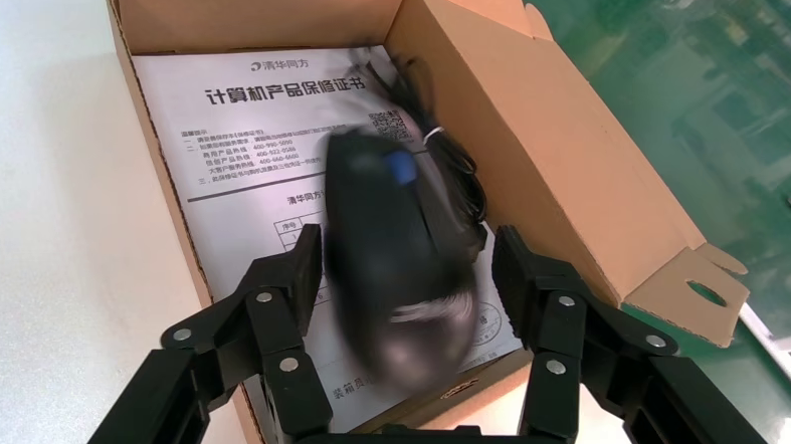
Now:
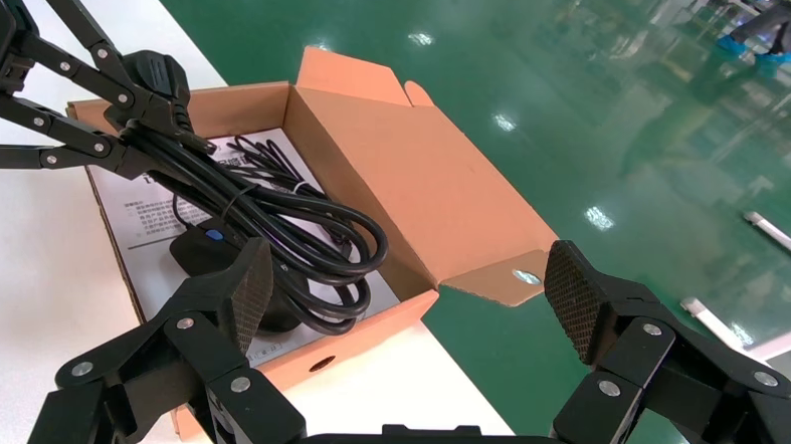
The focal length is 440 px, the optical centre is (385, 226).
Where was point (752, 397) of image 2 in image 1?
on the gripper
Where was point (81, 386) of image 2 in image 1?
on the gripper
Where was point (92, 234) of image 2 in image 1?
[133, 171]
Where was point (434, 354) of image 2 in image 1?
hidden
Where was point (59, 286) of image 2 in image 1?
[88, 246]
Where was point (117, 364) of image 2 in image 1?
on the gripper
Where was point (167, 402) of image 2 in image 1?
on the gripper
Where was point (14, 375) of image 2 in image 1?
[26, 381]
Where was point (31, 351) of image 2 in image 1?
[50, 344]
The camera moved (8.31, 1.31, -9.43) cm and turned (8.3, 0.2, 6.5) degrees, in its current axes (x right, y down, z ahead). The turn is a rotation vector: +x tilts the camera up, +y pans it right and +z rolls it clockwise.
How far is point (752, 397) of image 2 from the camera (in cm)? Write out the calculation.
In image 1: it moves with the camera, so can't triangulate
Estimated depth ~ 8.0 cm
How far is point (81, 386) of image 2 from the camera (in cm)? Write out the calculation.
In image 1: it moves with the camera, so can't triangulate
Estimated depth ~ 8.1 cm
